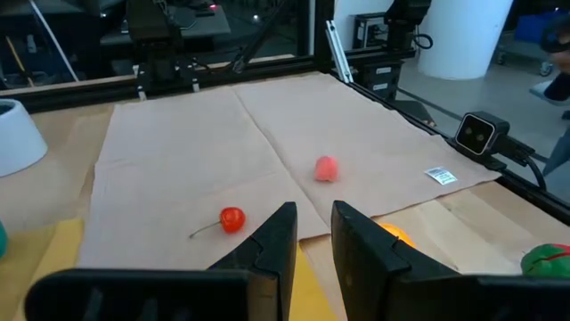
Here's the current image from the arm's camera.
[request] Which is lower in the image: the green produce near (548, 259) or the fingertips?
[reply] the green produce near (548, 259)
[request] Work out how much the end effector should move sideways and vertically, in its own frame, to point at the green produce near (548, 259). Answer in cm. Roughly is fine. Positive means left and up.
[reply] (-18, -8)
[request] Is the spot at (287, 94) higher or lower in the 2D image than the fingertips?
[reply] higher
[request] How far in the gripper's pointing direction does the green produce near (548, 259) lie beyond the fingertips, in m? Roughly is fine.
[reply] 0.08
